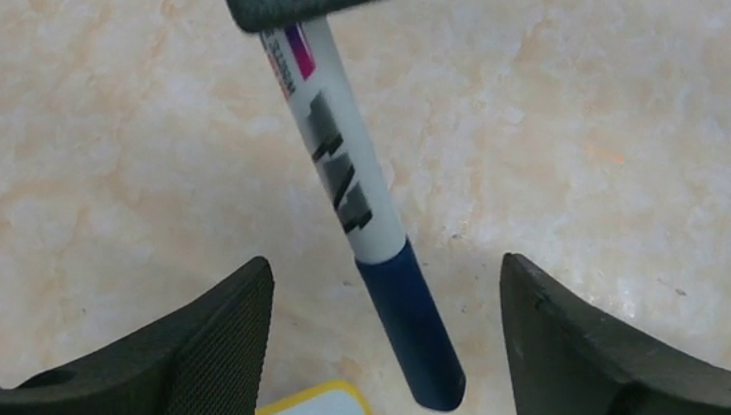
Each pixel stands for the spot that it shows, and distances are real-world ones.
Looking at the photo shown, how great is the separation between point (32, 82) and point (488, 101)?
34.9 centimetres

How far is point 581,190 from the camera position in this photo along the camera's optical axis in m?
0.42

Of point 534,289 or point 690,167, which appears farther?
point 690,167

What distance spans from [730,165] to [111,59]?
0.48 metres

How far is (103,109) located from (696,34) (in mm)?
469

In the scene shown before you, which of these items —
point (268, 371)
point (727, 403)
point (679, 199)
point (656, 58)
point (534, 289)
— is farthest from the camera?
point (656, 58)

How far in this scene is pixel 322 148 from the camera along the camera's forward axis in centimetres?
9.1

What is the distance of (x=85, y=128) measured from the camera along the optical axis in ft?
1.43

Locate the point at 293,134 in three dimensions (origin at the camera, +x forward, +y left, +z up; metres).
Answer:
(0.435, 0.054, 0.054)

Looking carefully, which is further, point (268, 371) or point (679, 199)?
point (679, 199)

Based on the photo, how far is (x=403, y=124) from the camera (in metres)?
0.44

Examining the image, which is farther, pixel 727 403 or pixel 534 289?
pixel 534 289

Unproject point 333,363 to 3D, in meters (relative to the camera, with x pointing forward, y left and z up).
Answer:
(0.394, 0.021, -0.105)

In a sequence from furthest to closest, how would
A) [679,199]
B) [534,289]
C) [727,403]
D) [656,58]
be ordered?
[656,58] > [679,199] > [534,289] > [727,403]

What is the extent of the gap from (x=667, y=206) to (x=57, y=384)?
1.429 ft

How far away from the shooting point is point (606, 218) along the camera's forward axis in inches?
16.40

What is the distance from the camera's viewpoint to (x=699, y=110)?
0.44 m

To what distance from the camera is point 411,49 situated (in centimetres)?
45.1

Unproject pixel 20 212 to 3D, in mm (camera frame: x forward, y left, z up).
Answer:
(421, 246, -4)

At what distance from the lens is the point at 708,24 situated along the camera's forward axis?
0.45m

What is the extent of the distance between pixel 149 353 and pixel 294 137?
35.8 cm

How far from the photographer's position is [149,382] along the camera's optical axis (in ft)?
0.25

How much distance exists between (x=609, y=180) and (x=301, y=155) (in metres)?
0.23
